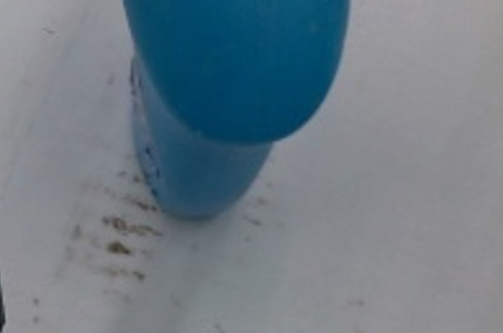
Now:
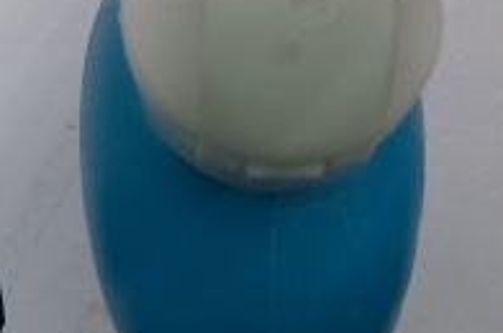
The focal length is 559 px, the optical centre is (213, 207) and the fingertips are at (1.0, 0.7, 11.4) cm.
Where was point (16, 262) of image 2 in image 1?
[13, 152]
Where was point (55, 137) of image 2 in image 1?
[37, 41]
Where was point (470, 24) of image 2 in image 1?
out of view
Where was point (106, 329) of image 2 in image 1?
[99, 202]
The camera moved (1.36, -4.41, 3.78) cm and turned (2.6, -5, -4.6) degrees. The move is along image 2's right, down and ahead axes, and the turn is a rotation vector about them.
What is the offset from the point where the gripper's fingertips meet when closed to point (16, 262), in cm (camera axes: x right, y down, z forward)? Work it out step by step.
Match in image 1: (13, 152)
Lens distortion: small
With the camera's turn undone = (13, 152) rotated by (-2.6, 5, 4.6) degrees = (71, 165)
Parallax in y = 165 - 262 = -97 px
Pixels from centre = 165 - 207 = -42 px
Depth = (focal length · move down - pixels from centre · move ahead) / parallax = (559 · (-4.41) - (-42) · 3.78) / (-97) = (-2465.19 - (-158.76)) / (-97) = -2306.43 / (-97) = 23.8 cm
Right of the camera = (x - centre x) · depth / focal length = (16 - 213) · 23.8 / 559 = -8.4 cm
Down from the camera = (y - centre y) · depth / focal length = (262 - 207) · 23.8 / 559 = 2.3 cm
Offset = (right, down, depth) - fingertips = (-8.4, 2.3, 23.8) - (1.0, 0.7, 11.4) = (-9.4, 1.6, 12.4) cm
Between the fingers? no
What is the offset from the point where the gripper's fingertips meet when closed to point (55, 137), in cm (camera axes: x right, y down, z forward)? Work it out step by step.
Match in image 1: (37, 41)
Lens distortion: small
With the camera's turn undone = (37, 41) rotated by (-2.6, 5, 4.6) degrees = (103, 60)
Parallax in y = 60 - 137 = -77 px
Pixels from centre = 60 - 207 = -147 px
Depth = (focal length · move down - pixels from centre · move ahead) / parallax = (559 · (-4.41) - (-147) · 3.78) / (-77) = (-2465.19 - (-555.66)) / (-77) = -1909.53 / (-77) = 24.8 cm
Right of the camera = (x - centre x) · depth / focal length = (55 - 213) · 24.8 / 559 = -7.0 cm
Down from the camera = (y - centre y) · depth / focal length = (137 - 207) · 24.8 / 559 = -3.1 cm
Offset = (right, down, depth) - fingertips = (-7.0, -3.1, 24.8) - (1.0, 0.7, 11.4) = (-8.0, -3.8, 13.4) cm
Between the fingers? no
